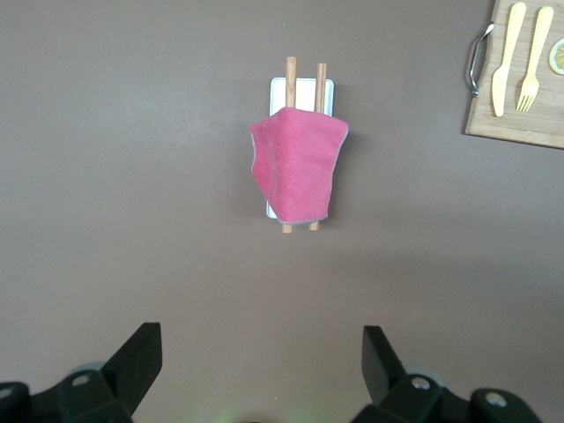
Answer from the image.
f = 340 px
the magenta-pink cloth at pixel (x=296, y=143) horizontal side vs hand: right
TCP approach distance the magenta-pink cloth at pixel (x=296, y=143): 0.32 m
